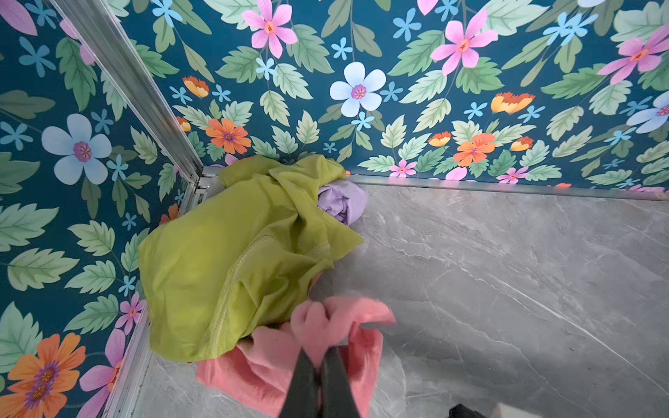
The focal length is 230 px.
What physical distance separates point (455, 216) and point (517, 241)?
0.12m

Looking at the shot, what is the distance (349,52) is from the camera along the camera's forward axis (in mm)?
330

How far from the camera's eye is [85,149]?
0.32 metres

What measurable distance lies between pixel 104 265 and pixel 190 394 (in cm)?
22.5

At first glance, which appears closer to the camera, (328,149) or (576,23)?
(576,23)

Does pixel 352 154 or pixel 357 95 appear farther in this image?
pixel 352 154

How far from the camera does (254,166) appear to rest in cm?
45.7

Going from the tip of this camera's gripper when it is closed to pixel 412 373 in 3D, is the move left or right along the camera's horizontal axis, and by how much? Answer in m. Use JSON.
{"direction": "right", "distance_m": 0.141}

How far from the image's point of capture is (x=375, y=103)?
39.6cm

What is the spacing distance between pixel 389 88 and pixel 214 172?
1.334 ft

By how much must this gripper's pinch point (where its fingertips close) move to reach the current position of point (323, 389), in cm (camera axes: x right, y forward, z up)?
(0.1, -2.2, -0.1)

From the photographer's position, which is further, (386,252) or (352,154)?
(352,154)

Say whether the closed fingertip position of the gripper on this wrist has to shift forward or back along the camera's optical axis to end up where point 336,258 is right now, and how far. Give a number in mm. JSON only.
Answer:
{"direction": "forward", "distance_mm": 321}

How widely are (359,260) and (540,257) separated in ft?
1.14

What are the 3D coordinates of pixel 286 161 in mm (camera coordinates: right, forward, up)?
(-77, 522, 105)

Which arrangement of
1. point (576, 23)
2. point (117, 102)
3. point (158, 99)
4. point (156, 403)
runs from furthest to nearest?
point (158, 99) → point (117, 102) → point (156, 403) → point (576, 23)

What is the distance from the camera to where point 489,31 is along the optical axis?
0.30m

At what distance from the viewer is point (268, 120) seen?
1.424 feet

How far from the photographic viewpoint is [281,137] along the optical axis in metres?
0.47

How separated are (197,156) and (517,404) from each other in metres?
0.71

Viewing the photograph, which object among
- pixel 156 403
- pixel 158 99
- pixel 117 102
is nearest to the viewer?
pixel 156 403

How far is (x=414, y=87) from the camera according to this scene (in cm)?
36.9

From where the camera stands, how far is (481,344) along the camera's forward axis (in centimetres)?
37.6

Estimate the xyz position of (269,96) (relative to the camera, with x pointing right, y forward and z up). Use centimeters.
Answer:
(-8.8, 39.2, 18.1)

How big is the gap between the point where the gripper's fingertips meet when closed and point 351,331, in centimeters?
1.4

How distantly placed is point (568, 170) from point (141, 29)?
0.81 m

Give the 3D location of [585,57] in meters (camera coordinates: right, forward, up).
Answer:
(0.363, 0.321, 0.198)
